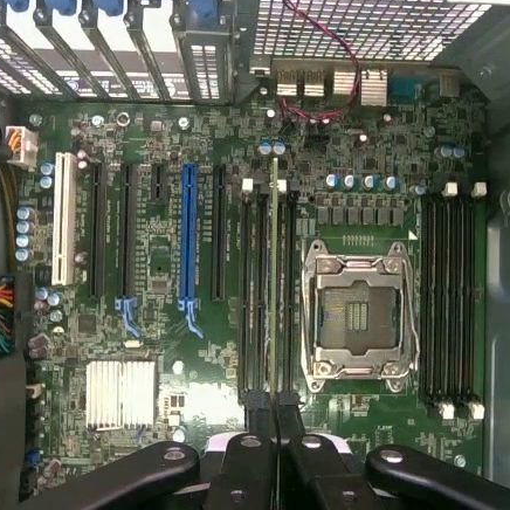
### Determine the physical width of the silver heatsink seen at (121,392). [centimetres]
Somewhere near 4.6 cm.

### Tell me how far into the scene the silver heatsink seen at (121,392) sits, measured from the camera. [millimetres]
The depth is 300 mm.

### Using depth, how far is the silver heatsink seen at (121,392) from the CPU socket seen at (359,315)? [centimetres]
I'd say 16.6 cm.

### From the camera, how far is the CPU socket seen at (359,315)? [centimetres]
The camera is 31.2 cm from the CPU socket seen at (359,315).

